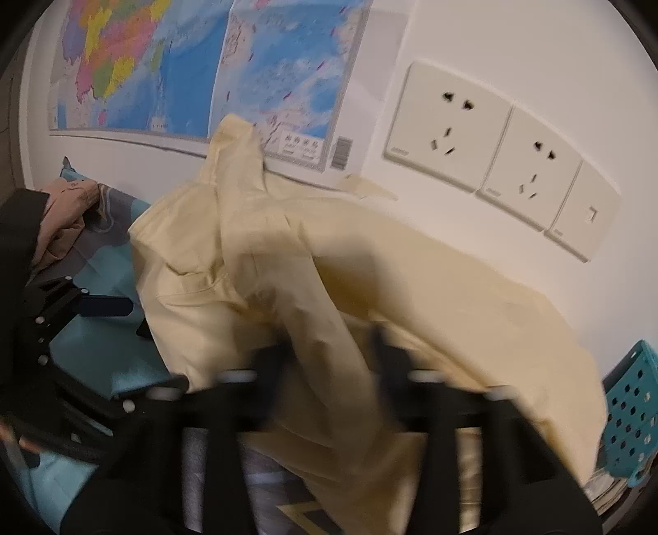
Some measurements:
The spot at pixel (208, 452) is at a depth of 4cm.
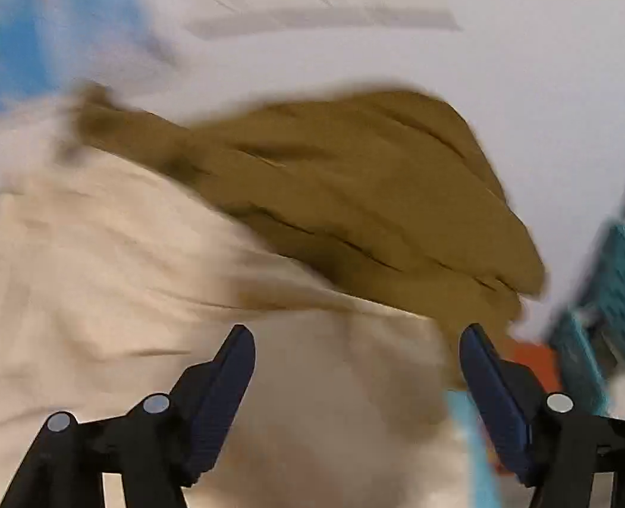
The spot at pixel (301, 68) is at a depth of 29cm.
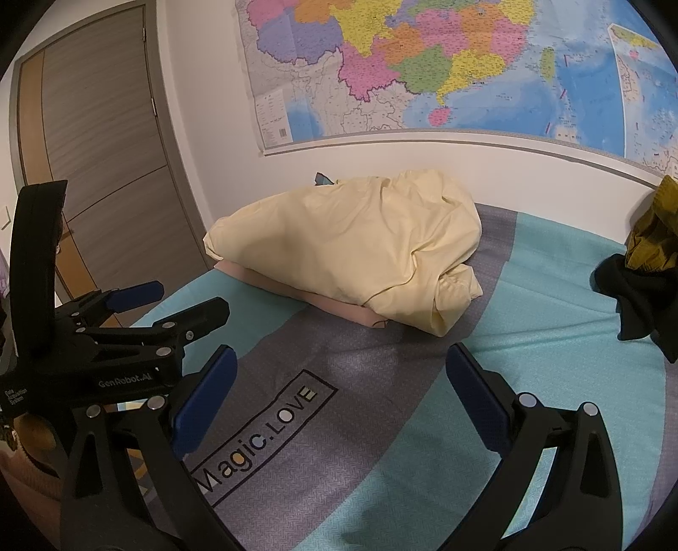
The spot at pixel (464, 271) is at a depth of 22cm.
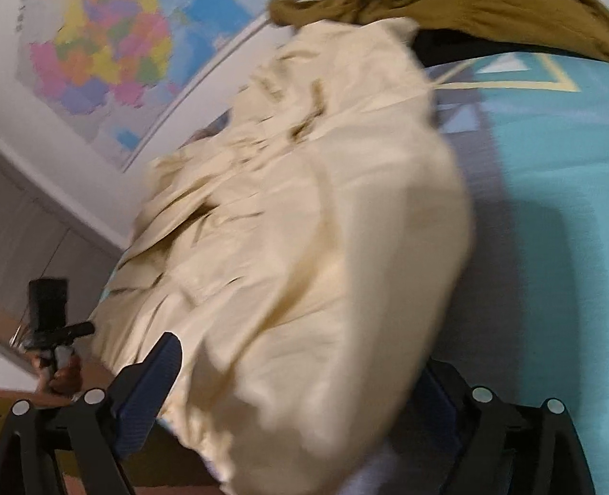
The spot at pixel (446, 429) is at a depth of 7cm.
